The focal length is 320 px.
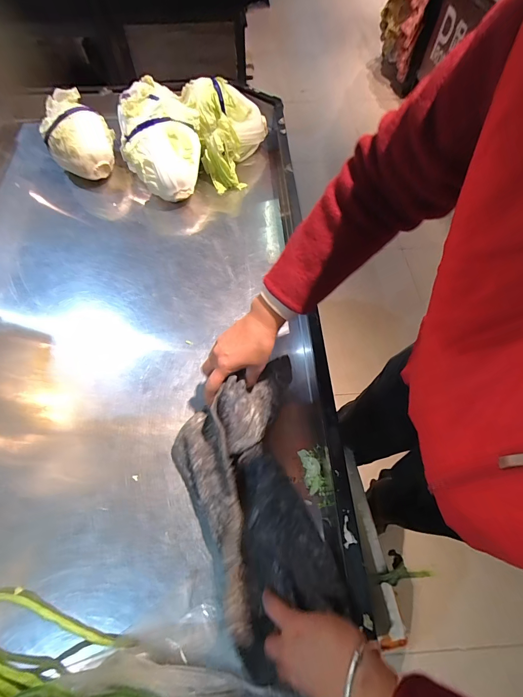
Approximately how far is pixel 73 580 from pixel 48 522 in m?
0.085

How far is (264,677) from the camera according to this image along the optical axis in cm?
34.4

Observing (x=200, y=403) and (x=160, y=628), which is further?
(x=200, y=403)

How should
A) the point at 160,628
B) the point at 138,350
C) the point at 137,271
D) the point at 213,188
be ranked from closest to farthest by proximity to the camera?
the point at 160,628 < the point at 138,350 < the point at 137,271 < the point at 213,188

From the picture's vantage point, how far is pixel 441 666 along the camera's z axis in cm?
92.3

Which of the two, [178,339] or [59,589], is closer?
[59,589]

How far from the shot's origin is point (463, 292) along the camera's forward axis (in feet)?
0.648

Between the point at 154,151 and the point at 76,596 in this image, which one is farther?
the point at 154,151

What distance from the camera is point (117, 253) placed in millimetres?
697

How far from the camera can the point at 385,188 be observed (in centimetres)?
30.6

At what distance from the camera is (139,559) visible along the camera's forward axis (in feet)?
1.365

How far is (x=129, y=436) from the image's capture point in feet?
1.616

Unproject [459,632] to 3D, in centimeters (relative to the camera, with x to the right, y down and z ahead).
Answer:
(61.3, 88.0, 98.2)

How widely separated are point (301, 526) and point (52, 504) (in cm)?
35.2

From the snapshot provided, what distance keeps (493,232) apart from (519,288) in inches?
1.33

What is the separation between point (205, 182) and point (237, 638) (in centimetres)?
90.2

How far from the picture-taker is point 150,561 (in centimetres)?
41.4

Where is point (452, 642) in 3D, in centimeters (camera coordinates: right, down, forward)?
(58.3, 89.6, 96.4)

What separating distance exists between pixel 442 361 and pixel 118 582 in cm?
46.1

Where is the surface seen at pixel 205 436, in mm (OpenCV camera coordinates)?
(-79, 125, 449)

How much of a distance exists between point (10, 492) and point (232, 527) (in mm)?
336

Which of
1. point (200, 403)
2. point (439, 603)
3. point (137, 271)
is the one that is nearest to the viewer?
point (200, 403)

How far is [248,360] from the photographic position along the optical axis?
0.405m
